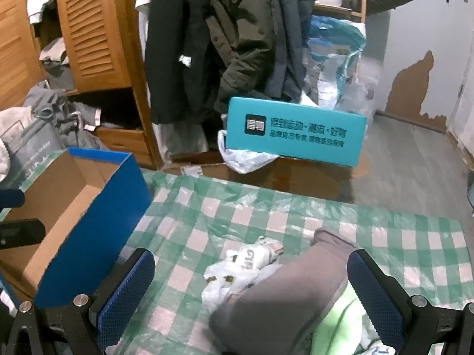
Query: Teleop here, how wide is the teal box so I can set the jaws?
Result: That'd be about 5.2 inches.
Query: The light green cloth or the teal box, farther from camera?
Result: The teal box, by depth.
